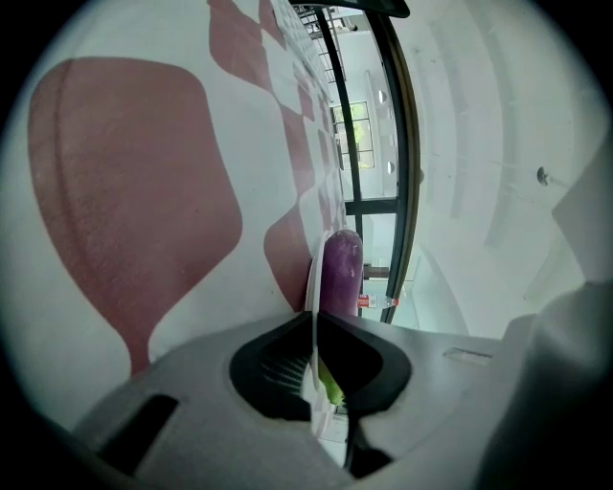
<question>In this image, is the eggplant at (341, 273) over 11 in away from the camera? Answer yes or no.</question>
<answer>No.</answer>
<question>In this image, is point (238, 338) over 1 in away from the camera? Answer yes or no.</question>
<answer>Yes.</answer>
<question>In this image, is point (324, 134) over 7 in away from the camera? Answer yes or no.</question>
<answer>Yes.</answer>
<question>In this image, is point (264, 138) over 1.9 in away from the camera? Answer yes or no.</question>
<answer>Yes.</answer>
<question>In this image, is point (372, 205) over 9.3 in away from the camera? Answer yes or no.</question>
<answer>Yes.</answer>
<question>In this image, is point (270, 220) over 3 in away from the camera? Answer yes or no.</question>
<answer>Yes.</answer>
